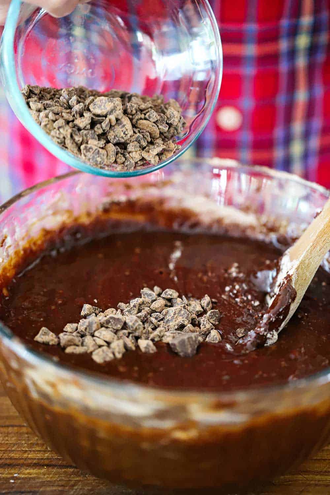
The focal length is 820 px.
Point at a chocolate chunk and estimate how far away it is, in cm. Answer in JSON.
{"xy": [107, 107], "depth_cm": 44.6}
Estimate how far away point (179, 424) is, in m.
0.36
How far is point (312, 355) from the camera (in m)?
0.44
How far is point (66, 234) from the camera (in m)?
0.55
